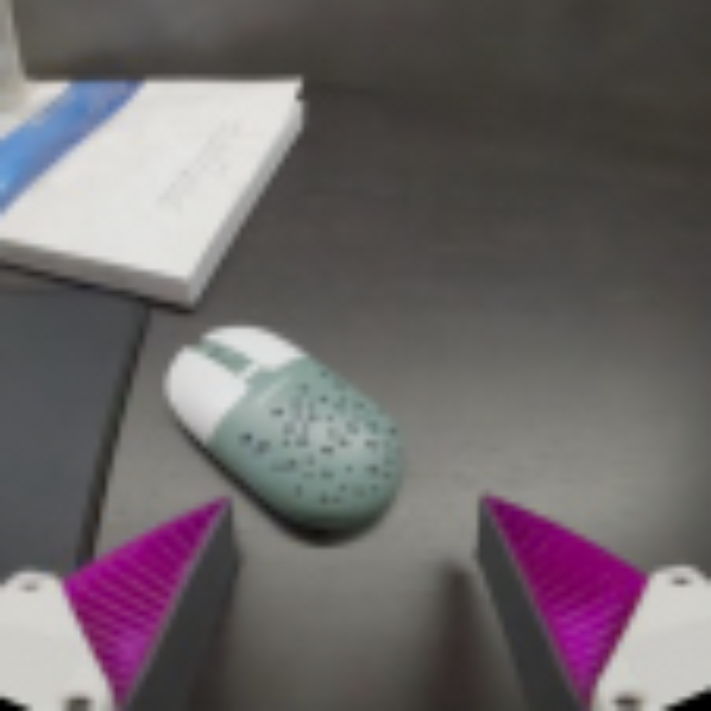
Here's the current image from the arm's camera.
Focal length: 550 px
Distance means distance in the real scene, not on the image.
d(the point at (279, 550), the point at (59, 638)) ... 126 millimeters
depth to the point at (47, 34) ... 407 millimeters
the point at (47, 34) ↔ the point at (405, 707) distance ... 589 millimeters
